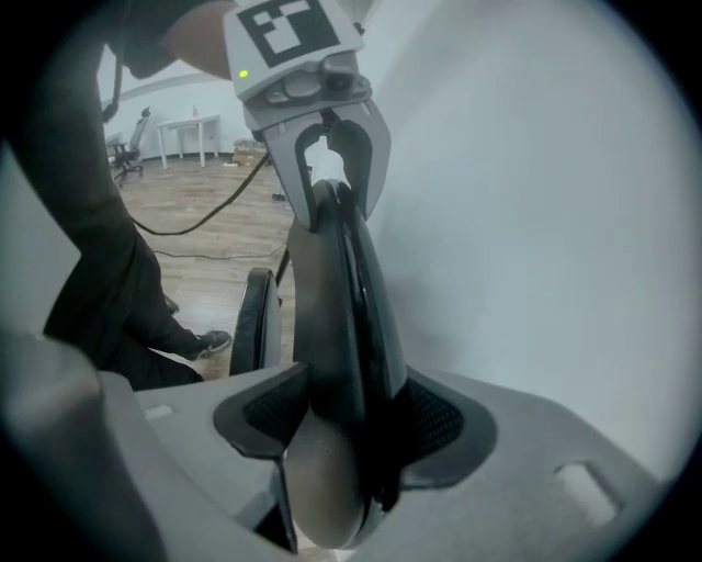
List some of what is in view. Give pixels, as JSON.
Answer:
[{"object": "table", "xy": [199, 120]}]

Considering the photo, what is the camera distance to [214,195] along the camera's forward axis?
1466 millimetres

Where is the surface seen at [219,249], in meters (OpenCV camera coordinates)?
(-1.164, -0.293, 1.191)

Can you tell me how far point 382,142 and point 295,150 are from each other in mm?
75

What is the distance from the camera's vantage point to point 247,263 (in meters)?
1.21

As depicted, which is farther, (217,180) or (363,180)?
(217,180)

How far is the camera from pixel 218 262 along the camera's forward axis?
112.8 cm

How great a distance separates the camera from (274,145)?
0.10 meters

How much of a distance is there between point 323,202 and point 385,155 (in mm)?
71

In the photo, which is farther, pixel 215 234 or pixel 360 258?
pixel 215 234

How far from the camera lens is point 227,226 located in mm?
1342

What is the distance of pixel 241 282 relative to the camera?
110.8cm

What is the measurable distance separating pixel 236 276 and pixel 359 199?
1340mm

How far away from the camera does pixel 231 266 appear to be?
115.4cm

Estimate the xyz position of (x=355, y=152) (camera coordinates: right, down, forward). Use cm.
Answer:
(0.2, -12.8, 13.5)

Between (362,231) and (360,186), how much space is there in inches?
1.94

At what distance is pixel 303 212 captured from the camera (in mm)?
139

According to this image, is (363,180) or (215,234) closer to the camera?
(363,180)
